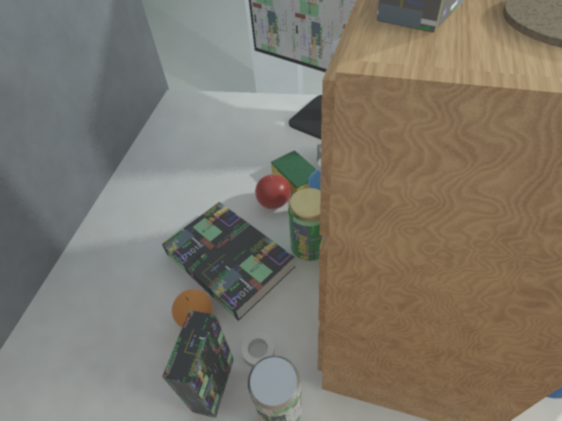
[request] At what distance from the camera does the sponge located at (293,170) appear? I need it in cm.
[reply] The camera is 86.1 centimetres from the sponge located at (293,170).
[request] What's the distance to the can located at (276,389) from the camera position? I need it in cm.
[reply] That's 47.7 centimetres.
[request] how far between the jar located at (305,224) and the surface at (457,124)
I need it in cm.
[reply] Straight line: 46.4 centimetres.
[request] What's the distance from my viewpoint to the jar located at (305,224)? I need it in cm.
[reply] I'd estimate 66.0 centimetres.
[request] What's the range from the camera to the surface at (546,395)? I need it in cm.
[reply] Looks like 39.5 centimetres.
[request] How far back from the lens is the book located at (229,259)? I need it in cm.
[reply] It's roughly 71.8 centimetres from the lens.
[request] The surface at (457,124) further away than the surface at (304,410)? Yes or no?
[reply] no
